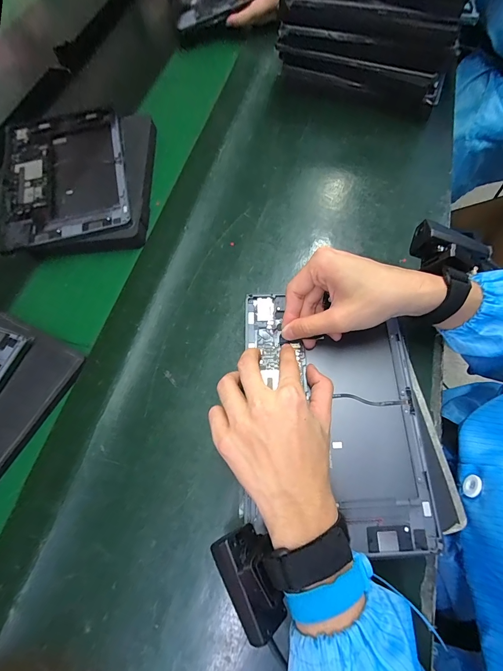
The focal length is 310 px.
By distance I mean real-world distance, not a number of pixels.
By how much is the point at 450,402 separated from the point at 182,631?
40.2cm

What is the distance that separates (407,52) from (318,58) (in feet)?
0.431

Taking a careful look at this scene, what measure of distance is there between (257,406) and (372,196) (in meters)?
0.368

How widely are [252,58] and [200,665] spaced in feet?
2.830

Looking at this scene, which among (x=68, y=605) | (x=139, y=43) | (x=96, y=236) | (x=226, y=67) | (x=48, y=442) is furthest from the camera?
(x=139, y=43)

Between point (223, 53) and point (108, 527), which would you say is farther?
point (223, 53)

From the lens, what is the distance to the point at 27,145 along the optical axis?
51.4cm

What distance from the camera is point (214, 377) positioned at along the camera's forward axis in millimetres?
352

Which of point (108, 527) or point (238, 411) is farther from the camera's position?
point (108, 527)

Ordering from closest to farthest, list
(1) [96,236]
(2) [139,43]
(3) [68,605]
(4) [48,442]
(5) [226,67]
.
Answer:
(3) [68,605] < (4) [48,442] < (1) [96,236] < (5) [226,67] < (2) [139,43]

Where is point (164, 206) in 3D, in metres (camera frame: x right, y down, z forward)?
(-0.121, -0.185, 0.472)

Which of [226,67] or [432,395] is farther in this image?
[226,67]

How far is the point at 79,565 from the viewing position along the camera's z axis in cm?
28.9

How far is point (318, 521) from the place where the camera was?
216 mm

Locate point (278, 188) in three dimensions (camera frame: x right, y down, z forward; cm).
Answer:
(4.3, -21.4, 46.0)

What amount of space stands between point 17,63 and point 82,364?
57.93 inches

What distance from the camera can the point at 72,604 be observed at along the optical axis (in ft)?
0.914

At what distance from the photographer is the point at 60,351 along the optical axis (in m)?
0.378

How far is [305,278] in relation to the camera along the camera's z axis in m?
0.296

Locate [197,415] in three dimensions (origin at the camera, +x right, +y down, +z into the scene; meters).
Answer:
(-0.055, 0.086, 0.336)

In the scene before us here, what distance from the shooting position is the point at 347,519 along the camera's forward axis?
0.260m

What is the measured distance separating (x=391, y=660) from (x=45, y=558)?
29.3 centimetres

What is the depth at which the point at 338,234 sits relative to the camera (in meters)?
0.414
